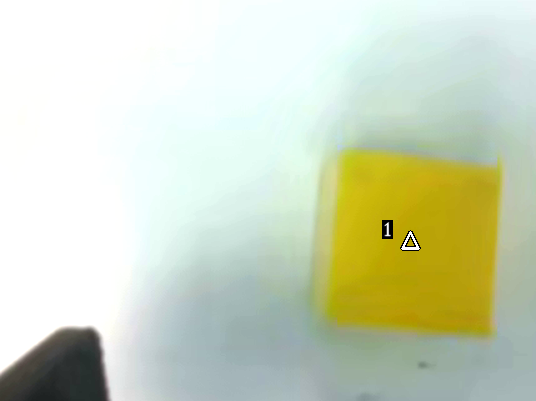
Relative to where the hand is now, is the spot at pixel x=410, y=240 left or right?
Right.

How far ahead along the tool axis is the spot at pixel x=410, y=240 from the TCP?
Around 49 mm.

